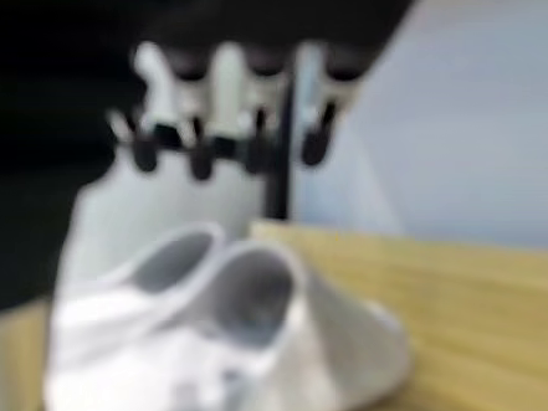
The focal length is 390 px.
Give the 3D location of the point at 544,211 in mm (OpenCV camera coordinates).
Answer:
(273, 8, 427)

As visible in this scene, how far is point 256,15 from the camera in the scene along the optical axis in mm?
81

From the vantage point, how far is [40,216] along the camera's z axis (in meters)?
0.06

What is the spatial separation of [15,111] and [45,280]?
0.03 metres

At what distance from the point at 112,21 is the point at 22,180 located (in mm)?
27

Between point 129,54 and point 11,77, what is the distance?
0.02m

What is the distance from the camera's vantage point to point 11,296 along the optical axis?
0.214ft

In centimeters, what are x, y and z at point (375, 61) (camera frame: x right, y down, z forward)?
(2.5, -3.6, 10.4)

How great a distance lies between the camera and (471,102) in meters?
0.47

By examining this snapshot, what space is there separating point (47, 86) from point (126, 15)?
1.5 centimetres

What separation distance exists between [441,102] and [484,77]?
51 millimetres

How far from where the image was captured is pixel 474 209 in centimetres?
48.0

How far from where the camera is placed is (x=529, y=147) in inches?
17.02

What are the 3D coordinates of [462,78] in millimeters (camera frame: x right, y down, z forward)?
(209, -139, 476)

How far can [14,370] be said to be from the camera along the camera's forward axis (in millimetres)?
71

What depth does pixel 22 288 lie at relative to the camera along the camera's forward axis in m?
0.07

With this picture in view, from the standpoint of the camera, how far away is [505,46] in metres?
0.44
